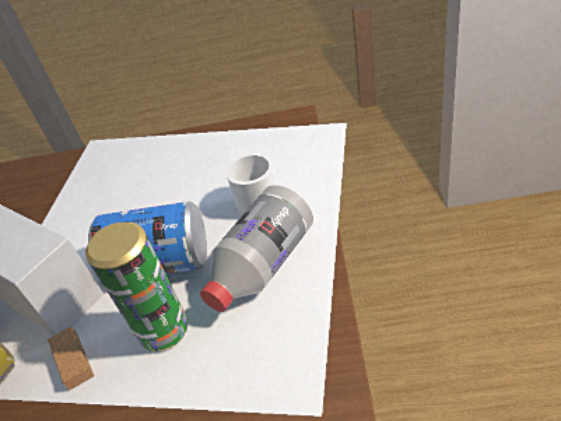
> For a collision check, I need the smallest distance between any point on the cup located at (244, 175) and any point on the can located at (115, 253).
approximately 140 mm
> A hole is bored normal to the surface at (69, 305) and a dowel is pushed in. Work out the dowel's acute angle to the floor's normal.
approximately 90°
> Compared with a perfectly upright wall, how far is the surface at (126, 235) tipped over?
approximately 90°
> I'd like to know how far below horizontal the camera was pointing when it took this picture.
approximately 43°
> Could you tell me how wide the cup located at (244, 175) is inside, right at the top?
approximately 45 mm
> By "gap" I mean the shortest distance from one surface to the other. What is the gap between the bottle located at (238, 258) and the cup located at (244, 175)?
approximately 5 mm
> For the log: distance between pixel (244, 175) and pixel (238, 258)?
approximately 159 mm
